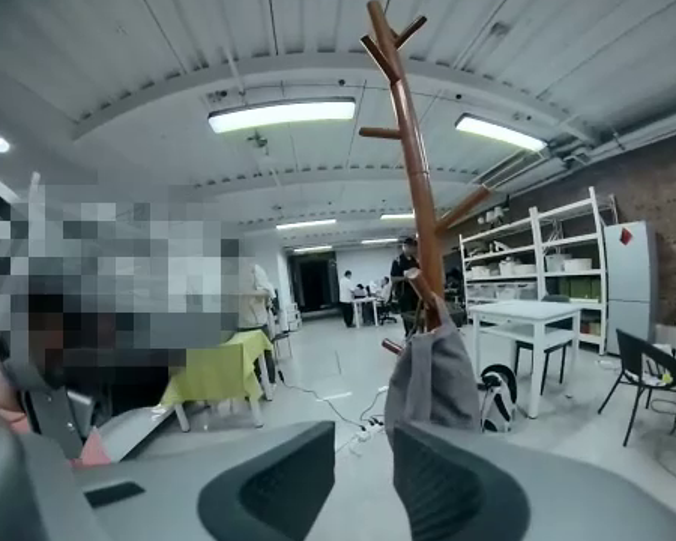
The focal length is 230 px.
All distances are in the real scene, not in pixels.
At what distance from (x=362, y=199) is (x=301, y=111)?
9.409ft

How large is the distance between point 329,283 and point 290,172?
2548 mm

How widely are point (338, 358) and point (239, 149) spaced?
117.80 inches

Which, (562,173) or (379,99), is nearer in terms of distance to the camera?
(379,99)

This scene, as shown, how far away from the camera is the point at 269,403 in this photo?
6.478ft

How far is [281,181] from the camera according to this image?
10.603 feet

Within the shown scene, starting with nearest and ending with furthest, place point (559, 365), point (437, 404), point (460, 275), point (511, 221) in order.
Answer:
1. point (437, 404)
2. point (559, 365)
3. point (511, 221)
4. point (460, 275)

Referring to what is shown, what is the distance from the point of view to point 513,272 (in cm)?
290.9

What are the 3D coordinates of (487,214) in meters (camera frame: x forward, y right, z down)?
(3.516, 2.573, -1.080)

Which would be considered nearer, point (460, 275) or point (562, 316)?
point (562, 316)

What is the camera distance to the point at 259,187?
3204 mm

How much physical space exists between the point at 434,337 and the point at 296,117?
1.996 m

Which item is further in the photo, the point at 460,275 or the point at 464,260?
the point at 460,275

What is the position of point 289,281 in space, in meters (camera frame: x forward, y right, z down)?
(5.126, -1.099, 0.239)

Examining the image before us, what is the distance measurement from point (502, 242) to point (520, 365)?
2.625m

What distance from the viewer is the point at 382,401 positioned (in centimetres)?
173.1

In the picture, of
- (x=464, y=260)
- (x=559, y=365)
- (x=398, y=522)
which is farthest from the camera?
(x=464, y=260)

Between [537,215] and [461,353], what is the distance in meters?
3.450

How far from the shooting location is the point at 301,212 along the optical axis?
4799 mm

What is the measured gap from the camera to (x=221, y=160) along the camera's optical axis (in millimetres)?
2643

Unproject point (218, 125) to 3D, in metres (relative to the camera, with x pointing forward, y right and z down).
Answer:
(1.623, -0.947, -1.159)

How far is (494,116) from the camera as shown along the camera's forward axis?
1965 mm

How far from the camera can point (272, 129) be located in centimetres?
228.8
